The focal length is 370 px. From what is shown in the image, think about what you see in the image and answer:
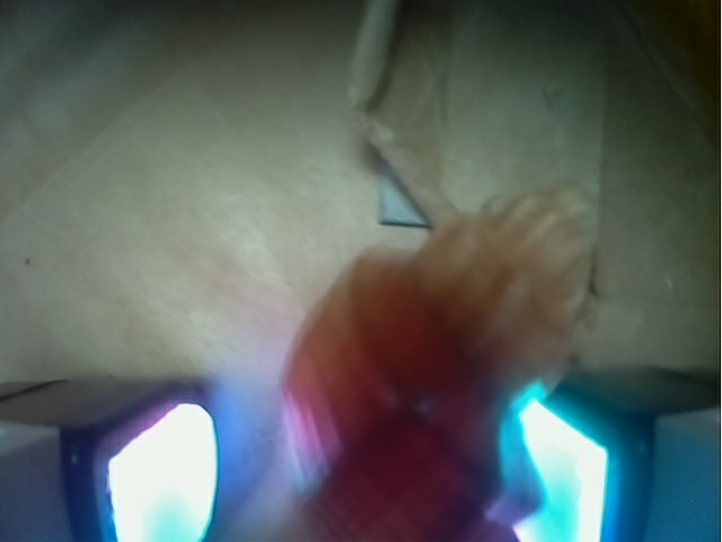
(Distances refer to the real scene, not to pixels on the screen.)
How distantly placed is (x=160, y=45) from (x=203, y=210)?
0.04m

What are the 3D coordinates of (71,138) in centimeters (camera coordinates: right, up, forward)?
(-5.6, 2.8, 7.2)

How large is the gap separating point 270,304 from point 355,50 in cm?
5.5

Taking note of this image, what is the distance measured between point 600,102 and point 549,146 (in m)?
0.02

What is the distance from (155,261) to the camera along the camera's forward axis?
7.3 cm

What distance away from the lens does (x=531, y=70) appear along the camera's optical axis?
7.8 cm

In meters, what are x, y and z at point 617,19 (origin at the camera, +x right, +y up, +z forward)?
(0.064, 0.060, 0.077)

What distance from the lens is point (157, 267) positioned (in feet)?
0.24

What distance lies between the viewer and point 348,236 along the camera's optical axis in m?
0.08

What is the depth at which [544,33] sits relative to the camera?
7.9 centimetres

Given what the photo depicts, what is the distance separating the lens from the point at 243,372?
7.4cm

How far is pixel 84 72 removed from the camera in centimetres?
7.3

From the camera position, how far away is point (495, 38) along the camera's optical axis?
0.08 m

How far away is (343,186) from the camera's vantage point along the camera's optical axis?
0.08m

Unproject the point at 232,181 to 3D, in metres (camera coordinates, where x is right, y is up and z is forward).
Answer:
(-0.022, 0.019, 0.075)

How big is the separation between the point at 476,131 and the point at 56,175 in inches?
3.46
